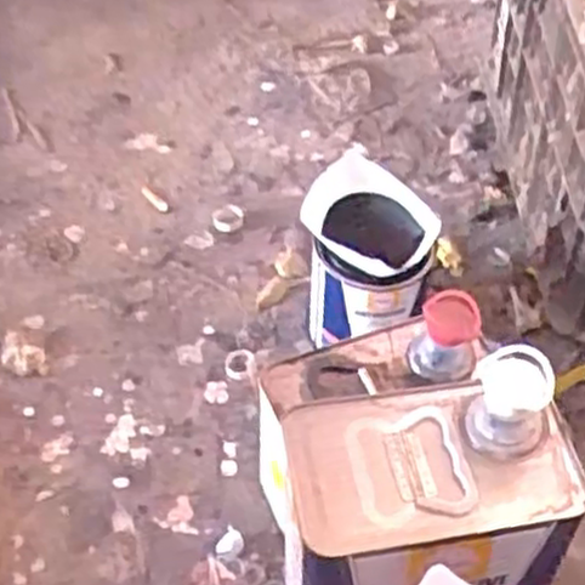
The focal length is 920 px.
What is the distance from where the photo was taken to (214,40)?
49.86 inches

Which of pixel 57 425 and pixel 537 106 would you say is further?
pixel 537 106

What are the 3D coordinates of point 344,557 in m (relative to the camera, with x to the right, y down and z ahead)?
(0.028, 0.145, 0.489)

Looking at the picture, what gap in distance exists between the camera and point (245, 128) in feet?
3.786

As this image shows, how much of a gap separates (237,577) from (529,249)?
0.462 meters

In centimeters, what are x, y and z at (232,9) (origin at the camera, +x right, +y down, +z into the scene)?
(-7.6, -37.5, 129.2)

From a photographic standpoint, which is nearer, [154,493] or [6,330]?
[154,493]

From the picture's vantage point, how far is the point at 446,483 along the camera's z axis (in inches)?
20.32

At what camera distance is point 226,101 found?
1166mm

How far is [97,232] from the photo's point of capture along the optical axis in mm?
1025

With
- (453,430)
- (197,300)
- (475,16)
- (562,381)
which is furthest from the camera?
(475,16)

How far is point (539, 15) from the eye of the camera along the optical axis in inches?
36.89

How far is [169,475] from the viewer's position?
2.688 feet

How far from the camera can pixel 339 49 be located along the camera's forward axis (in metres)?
1.262

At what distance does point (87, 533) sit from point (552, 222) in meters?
0.521

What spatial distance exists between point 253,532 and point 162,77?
0.643 m

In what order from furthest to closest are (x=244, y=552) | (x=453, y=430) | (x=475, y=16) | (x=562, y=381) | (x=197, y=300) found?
(x=475, y=16) → (x=197, y=300) → (x=562, y=381) → (x=244, y=552) → (x=453, y=430)

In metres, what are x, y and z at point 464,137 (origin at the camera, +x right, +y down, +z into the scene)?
(0.212, -0.188, 1.137)

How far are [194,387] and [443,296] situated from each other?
292mm

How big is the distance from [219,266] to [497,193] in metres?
0.342

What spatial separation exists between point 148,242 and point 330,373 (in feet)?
1.256

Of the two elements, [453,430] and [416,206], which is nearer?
[453,430]

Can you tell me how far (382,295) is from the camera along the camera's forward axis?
0.806 metres
